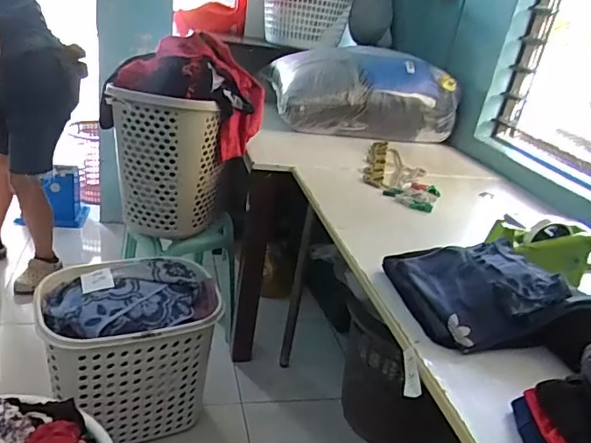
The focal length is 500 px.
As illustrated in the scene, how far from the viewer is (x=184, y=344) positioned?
1.173 metres

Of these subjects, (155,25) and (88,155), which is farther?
(88,155)

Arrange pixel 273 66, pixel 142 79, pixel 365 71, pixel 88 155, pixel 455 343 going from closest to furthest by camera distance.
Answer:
pixel 455 343 < pixel 142 79 < pixel 365 71 < pixel 273 66 < pixel 88 155

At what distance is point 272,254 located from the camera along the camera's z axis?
2.134 metres

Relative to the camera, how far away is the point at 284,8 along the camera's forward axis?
185.1 cm

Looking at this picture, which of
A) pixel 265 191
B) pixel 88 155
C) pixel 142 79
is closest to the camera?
pixel 142 79

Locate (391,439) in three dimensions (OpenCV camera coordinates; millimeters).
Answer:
(255, 583, 1350)

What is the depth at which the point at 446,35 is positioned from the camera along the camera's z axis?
164.1 centimetres

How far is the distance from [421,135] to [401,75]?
22.0 centimetres

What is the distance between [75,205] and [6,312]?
0.603 meters

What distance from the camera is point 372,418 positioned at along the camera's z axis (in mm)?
1381

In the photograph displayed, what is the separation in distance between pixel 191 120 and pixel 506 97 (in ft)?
2.940

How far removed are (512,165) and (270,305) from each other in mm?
844

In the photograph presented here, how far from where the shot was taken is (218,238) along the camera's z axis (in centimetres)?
145.9

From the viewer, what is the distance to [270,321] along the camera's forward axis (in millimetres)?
1619

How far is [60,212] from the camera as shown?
2.151m

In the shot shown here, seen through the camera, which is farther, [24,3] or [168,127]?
[24,3]

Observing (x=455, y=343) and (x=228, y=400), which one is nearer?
(x=455, y=343)

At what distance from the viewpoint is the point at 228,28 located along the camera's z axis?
6.815ft

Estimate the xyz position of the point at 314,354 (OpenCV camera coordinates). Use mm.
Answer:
(61, 428, 1618)

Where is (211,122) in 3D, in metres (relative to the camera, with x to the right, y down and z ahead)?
(-0.210, -0.248, 1.234)

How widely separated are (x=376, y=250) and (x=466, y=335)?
43.5 centimetres

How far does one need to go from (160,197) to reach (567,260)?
3.052 feet
